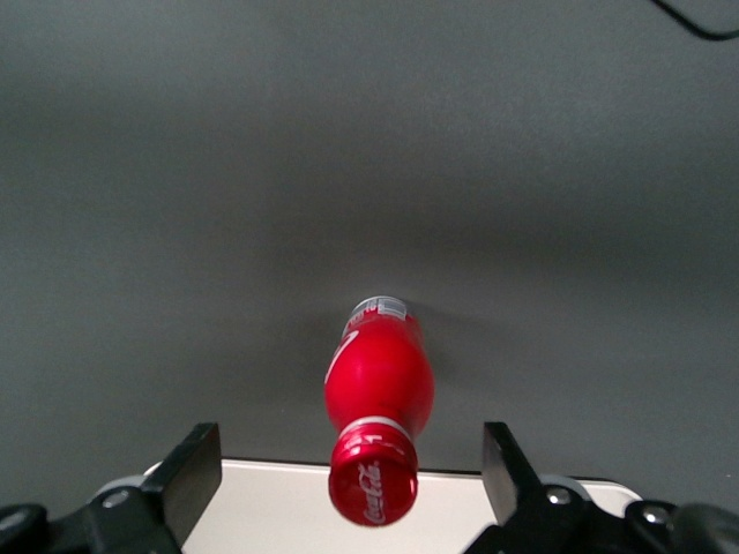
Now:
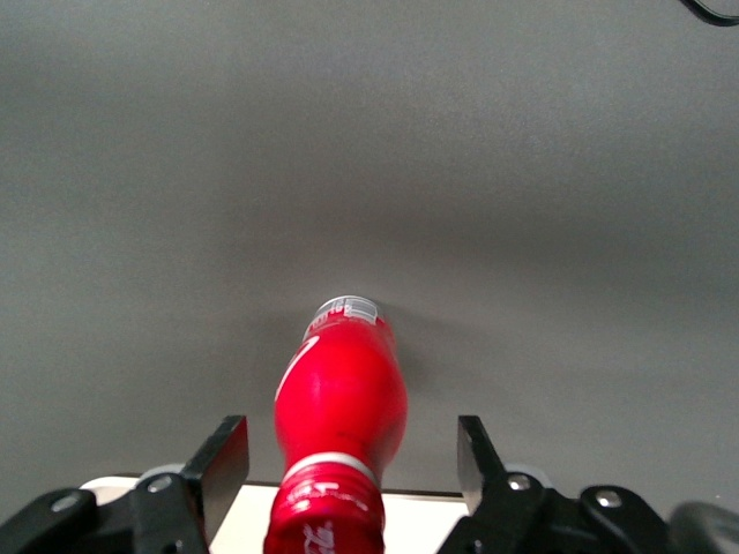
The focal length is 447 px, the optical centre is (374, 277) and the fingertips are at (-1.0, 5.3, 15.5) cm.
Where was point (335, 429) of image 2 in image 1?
[376, 401]
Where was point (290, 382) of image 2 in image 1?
[337, 368]
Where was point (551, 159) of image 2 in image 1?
[560, 169]
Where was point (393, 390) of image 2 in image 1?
[422, 374]
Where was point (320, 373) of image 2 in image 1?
[361, 360]
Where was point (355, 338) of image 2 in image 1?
[388, 332]
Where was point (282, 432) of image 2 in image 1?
[333, 405]
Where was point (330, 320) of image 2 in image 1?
[366, 317]
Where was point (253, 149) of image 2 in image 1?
[294, 170]
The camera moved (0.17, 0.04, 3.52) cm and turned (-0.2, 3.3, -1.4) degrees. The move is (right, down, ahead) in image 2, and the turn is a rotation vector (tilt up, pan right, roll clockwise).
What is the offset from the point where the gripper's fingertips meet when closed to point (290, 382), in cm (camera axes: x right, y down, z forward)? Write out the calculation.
Match in image 1: (337, 368)
Lens distortion: small
Without the rotation = (337, 368) rotated by (0.2, -3.3, 1.4) degrees = (309, 366)
Parallax in x = 309 - 290 = 19 px
Pixels from centre = 309 - 374 = -65 px
Depth = (focal length * move right - pixels from centre * move ahead) / parallax = (447 * 0.17 - (-65) * 3.52) / 19 = (75.99 - (-228.8)) / 19 = 304.79 / 19 = 16.0 cm
Right of the camera = (x - centre x) * depth / focal length = (290 - 374) * 16.0 / 447 = -3.0 cm
Down from the camera = (y - centre y) * depth / focal length = (382 - 277) * 16.0 / 447 = 3.8 cm
Offset = (right, down, depth) - fingertips = (-3.0, 3.8, 16.0) - (-1.0, 5.3, 15.5) = (-2.0, -1.5, 0.5) cm
Between the fingers? maybe
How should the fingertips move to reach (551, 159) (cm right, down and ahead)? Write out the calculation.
Match in image 1: (560, 169)
Lens distortion: small
Without the rotation = (560, 169) rotated by (0.2, -3.3, 1.4) degrees = (533, 174)
Parallax in x = 533 - 551 = -18 px
Pixels from centre = 533 - 374 = 159 px
Depth = (focal length * move right - pixels from centre * move ahead) / parallax = (447 * 0.17 - 159 * 3.52) / (-18) = (75.99 - 559.68) / (-18) = -483.69 / (-18) = 26.9 cm
Right of the camera = (x - centre x) * depth / focal length = (551 - 374) * 26.9 / 447 = 10.7 cm
Down from the camera = (y - centre y) * depth / focal length = (159 - 277) * 26.9 / 447 = -7.1 cm
Offset = (right, down, depth) - fingertips = (10.7, -7.1, 26.9) - (-1.0, 5.3, 15.5) = (11.7, -12.4, 11.4) cm
Between the fingers? no
